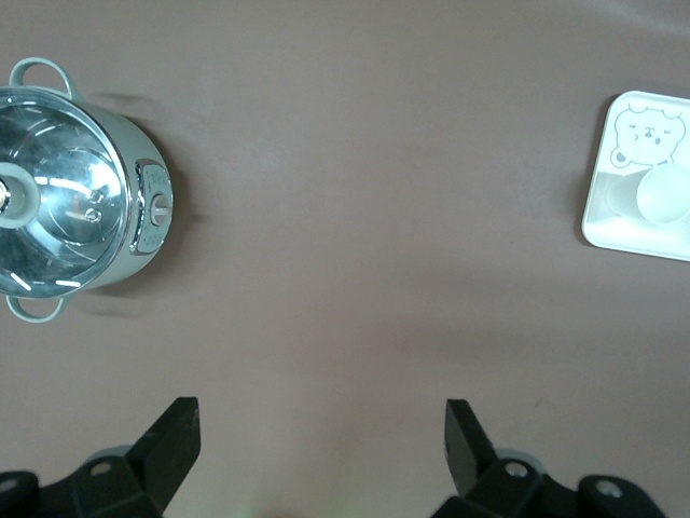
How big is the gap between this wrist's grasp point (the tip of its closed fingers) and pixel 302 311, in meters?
0.47

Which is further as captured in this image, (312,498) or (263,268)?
(312,498)

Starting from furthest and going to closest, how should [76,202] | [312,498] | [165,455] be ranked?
[312,498], [76,202], [165,455]

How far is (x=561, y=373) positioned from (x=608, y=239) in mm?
216

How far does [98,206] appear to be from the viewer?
1.851 ft

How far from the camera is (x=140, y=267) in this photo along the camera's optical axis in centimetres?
56.9

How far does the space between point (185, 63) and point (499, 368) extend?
2.109 feet

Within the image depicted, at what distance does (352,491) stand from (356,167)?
0.51 meters

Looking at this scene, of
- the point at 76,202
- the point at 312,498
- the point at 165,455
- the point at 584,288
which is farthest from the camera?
the point at 312,498

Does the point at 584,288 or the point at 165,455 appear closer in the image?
the point at 165,455

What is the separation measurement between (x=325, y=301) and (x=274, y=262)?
0.10 metres

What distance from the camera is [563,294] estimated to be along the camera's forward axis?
627 mm

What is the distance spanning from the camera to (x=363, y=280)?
624 mm

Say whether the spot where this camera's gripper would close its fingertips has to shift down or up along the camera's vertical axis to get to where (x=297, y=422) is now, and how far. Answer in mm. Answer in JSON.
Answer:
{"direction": "down", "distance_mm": 187}

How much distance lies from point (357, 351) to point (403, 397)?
0.10 m

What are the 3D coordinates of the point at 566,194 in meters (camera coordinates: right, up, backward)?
(0.319, 0.101, -0.607)

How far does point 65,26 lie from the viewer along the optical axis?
1.893ft

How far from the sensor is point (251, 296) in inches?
24.73

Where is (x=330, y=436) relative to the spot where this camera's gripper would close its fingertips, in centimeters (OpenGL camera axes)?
(-1.8, -21.1, -49.4)

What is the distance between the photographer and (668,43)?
0.58 metres

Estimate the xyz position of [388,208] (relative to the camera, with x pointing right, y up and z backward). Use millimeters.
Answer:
(59, 80, -610)

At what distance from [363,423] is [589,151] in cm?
52.7

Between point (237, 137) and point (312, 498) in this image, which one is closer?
point (237, 137)

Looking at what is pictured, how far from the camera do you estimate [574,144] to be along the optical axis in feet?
1.96

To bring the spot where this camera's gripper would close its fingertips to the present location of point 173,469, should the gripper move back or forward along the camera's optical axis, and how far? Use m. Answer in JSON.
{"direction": "back", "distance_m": 0.035}

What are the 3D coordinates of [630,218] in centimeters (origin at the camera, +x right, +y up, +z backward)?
(40.8, 6.5, -59.9)

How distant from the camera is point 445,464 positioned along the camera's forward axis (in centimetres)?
66.5
